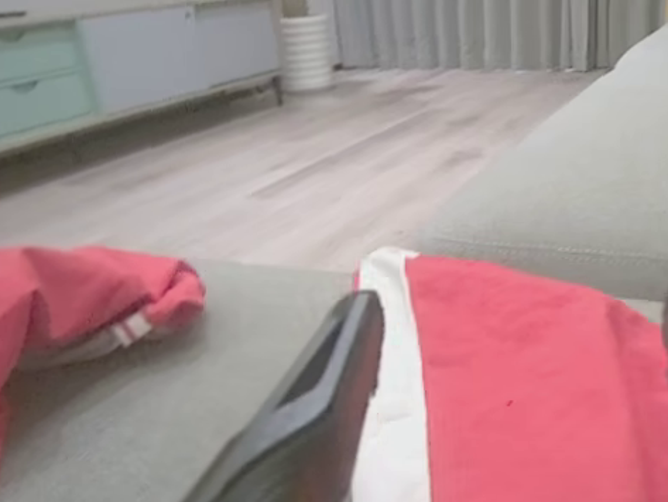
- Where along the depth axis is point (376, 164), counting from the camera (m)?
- Around 2.238 m
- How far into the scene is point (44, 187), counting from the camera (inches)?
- Around 95.6 in
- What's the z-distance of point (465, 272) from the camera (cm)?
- Around 32.4 cm
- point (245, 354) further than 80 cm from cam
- No
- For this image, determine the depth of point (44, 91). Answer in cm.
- Around 244.5 cm
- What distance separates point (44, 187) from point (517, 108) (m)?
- Around 1.710 m
